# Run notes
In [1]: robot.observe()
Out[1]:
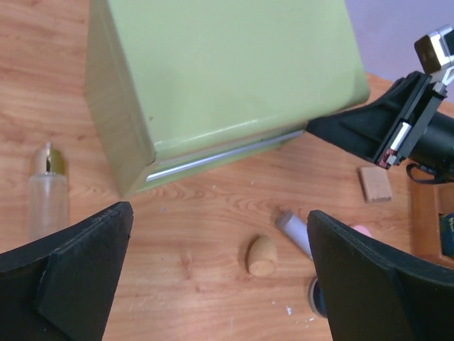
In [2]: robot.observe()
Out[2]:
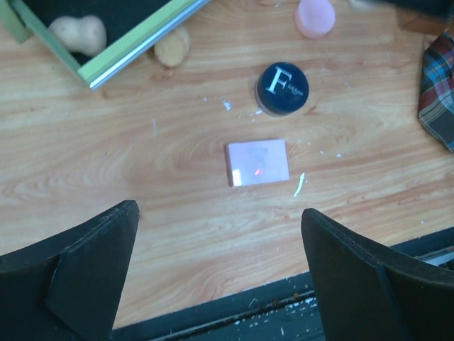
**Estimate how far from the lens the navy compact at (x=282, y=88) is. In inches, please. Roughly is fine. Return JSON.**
{"estimate_in": 15}

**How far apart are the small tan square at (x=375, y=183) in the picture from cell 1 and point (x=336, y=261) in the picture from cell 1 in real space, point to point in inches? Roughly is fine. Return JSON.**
{"estimate_in": 21}

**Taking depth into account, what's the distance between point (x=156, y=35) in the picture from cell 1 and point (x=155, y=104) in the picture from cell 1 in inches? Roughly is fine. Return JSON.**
{"estimate_in": 2}

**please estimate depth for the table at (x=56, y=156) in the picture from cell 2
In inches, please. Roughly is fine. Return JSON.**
{"estimate_in": 13}

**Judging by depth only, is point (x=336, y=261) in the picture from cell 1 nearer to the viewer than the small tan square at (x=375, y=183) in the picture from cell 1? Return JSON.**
{"estimate": true}

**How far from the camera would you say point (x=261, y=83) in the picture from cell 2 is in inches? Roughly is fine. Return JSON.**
{"estimate_in": 15}

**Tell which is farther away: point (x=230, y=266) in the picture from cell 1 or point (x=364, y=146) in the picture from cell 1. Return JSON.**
{"estimate": "point (x=230, y=266) in the picture from cell 1"}

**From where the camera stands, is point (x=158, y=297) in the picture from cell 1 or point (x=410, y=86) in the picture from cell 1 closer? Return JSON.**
{"estimate": "point (x=410, y=86) in the picture from cell 1"}

